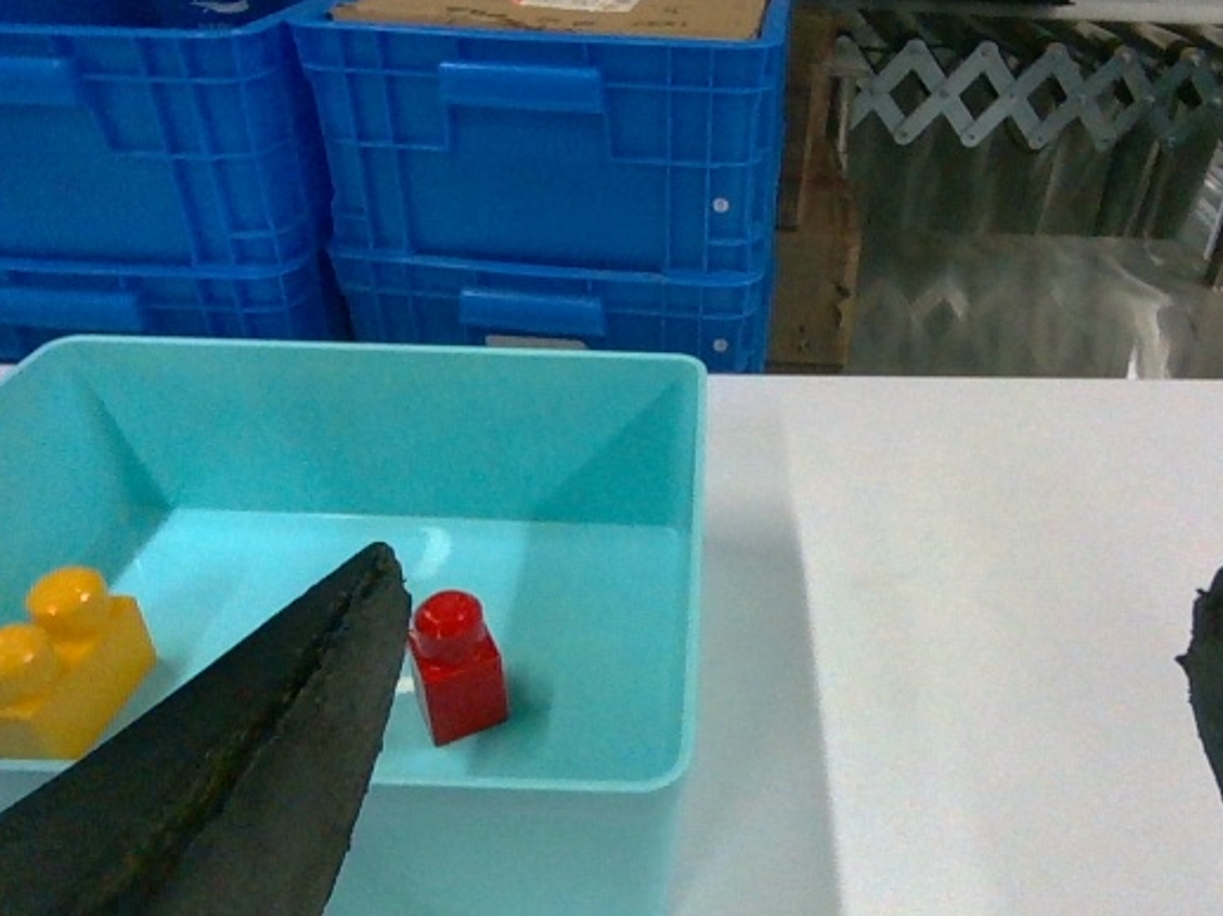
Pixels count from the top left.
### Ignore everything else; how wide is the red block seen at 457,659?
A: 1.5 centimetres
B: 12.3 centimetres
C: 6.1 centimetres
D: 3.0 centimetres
D

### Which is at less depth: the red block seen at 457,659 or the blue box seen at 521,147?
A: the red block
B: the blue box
A

